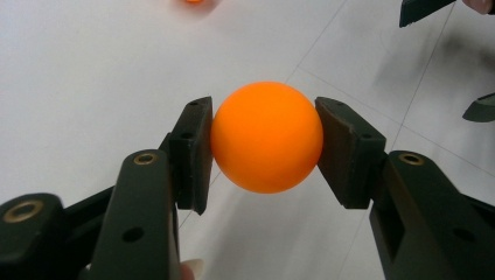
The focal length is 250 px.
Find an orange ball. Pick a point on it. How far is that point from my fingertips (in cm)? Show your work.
Where the fingertips would meet: pixel (258, 129), depth ~ 10.8 cm
Orange ball: pixel (266, 130), depth ~ 8.3 cm
Ahead = object depth - fingertip depth = 8.3 - 10.8 = -2.5 cm
Right of the fingertips ~ 0.2 cm
Down from the fingertips ~ 0.1 cm
Total distance = sqrt(ahead**2 + right**2 + down**2) = sqrt((-2.5)**2 + 0.2**2 + 0.1**2) = 2.5 cm
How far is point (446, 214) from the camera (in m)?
0.057
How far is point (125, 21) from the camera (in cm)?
21.2
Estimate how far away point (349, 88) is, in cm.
20.4
